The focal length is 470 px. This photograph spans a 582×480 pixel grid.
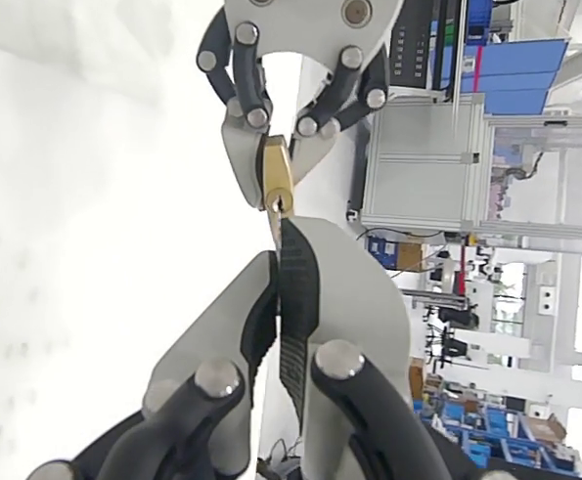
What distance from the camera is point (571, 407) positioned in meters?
5.518

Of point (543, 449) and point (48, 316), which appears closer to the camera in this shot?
point (48, 316)

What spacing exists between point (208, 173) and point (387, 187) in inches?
118.04

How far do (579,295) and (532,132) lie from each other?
3.586 m

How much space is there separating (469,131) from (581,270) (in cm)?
376.6

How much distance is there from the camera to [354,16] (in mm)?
186

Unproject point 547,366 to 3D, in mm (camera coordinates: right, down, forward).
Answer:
(3168, 1537, 5792)

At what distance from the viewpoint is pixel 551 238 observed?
116.79 inches

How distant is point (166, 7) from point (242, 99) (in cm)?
19.6

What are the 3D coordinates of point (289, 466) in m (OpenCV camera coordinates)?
(0.010, 1.085, 2.199)

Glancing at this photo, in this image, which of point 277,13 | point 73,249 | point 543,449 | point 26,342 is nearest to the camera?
point 277,13

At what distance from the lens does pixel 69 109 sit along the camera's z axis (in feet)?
0.877

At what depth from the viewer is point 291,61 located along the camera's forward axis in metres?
0.544

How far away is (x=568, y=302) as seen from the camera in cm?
587.1

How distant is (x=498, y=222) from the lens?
3.035 m

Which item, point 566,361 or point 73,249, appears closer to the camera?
point 73,249

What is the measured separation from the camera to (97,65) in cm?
28.4

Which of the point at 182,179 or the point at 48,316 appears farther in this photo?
the point at 182,179

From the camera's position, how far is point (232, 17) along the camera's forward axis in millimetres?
187

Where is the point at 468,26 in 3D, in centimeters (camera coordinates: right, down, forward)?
(108.2, -128.6, 286.5)

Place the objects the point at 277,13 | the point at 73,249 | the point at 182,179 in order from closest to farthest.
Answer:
the point at 277,13
the point at 73,249
the point at 182,179

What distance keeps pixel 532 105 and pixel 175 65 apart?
6706 mm

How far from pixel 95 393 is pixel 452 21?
10.398ft
